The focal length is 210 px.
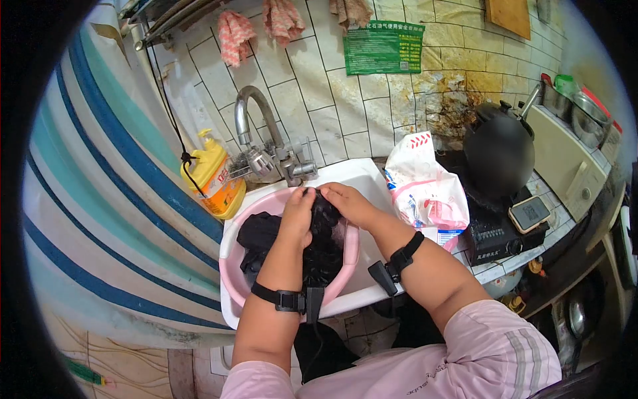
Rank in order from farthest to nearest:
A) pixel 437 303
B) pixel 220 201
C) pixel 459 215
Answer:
pixel 220 201
pixel 459 215
pixel 437 303

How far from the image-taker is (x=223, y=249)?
1.523 feet

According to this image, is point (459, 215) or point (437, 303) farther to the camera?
point (459, 215)

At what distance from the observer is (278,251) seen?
1.104 ft

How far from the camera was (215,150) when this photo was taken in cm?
47.2

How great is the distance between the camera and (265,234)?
482 mm

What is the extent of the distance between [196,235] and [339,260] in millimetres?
429

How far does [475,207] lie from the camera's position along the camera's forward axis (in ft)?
1.408

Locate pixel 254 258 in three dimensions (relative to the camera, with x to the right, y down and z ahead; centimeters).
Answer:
(-20.7, 12.9, 48.5)

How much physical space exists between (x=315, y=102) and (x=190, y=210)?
42.7 cm

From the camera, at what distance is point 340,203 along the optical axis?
1.297ft

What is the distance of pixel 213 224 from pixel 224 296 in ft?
0.740

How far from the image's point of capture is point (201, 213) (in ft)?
1.548

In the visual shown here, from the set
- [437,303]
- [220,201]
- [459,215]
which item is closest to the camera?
[437,303]

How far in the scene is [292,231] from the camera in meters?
0.355

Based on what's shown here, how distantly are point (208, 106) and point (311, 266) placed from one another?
49.7 centimetres

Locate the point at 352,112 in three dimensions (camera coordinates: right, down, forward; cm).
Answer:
(4.6, -25.3, 49.9)

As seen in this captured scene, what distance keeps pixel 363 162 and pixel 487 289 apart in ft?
2.245

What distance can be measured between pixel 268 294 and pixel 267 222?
0.224 meters

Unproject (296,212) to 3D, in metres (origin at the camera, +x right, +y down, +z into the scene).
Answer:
(-0.072, 0.009, 0.373)

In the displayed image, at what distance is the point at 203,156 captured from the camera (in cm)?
45.1

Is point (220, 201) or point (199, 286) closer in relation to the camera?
point (199, 286)
